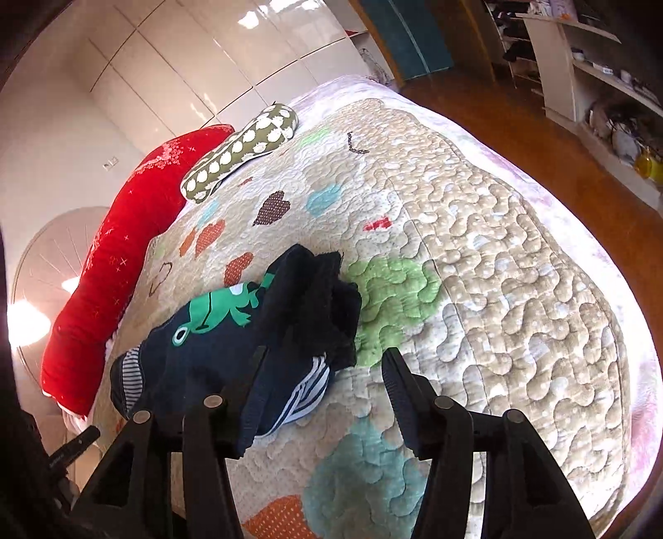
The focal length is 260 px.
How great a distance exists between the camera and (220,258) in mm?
377

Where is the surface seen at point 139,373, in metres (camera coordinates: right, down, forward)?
(-0.257, 0.121, 0.265)

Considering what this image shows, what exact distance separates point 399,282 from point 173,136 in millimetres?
2539

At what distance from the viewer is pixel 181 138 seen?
3.026 feet

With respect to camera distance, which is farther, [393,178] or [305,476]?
[393,178]

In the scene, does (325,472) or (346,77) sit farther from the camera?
(346,77)

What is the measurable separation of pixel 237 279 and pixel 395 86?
2.617m

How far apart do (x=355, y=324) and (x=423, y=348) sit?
0.050 metres

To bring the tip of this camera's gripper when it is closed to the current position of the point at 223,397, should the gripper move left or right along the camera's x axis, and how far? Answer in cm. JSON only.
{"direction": "left", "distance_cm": 3.6}

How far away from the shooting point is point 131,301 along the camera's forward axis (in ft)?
1.974

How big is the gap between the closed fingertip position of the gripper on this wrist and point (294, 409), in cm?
5.3

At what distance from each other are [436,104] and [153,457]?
6.880 ft

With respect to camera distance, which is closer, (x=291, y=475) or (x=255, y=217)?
(x=291, y=475)

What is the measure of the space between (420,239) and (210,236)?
1.293ft

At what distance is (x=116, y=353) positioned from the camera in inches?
17.87

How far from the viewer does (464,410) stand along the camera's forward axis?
0.219 ft

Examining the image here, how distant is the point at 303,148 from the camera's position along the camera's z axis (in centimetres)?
45.3

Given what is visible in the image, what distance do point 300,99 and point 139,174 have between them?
79.7 cm

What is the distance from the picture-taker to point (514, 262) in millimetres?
144

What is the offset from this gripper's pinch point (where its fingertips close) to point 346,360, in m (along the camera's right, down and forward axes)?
(0.012, 0.014, 0.035)

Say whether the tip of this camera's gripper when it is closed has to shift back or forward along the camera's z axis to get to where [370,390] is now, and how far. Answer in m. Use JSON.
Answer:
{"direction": "forward", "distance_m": 0.022}

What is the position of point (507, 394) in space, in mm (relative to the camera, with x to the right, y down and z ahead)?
(100, 60, 105)

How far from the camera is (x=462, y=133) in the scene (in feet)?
0.814

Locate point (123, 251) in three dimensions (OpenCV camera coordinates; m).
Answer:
(-0.640, -0.108, 0.607)

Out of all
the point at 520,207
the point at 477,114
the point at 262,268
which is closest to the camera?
the point at 520,207

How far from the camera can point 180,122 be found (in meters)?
1.636

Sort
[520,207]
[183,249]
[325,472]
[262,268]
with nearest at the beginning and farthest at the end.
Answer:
1. [325,472]
2. [520,207]
3. [262,268]
4. [183,249]
